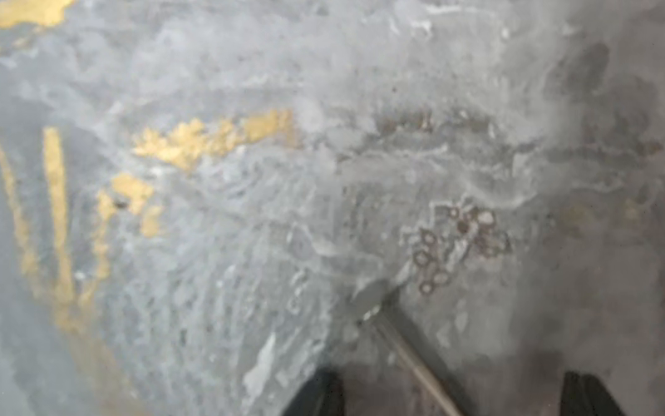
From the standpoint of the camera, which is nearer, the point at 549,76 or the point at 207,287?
the point at 549,76

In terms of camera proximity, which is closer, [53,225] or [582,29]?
[582,29]

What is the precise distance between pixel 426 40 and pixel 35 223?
0.062 meters

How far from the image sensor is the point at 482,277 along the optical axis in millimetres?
93

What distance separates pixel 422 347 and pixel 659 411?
0.154 ft

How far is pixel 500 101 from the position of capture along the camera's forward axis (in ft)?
0.261

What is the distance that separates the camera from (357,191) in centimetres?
8.8

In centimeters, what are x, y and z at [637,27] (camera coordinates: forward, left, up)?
(7.2, -4.4, 2.4)

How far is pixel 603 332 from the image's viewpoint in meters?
0.095

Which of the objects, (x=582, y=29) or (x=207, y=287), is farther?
(x=207, y=287)

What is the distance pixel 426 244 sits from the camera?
0.091m

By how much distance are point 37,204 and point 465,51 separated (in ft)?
0.215

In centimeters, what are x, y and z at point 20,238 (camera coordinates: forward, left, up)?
(9.8, 4.4, -0.3)

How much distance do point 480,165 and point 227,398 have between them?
0.056 m

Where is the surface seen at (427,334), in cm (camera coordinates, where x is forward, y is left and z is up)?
(9.8, -1.7, -1.9)

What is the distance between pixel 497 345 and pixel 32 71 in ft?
0.263

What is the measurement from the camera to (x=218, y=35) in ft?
0.264

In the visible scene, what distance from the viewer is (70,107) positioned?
0.288ft

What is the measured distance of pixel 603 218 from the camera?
8.6cm

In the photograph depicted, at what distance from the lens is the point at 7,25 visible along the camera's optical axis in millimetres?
84

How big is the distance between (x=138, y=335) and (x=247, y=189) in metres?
0.030
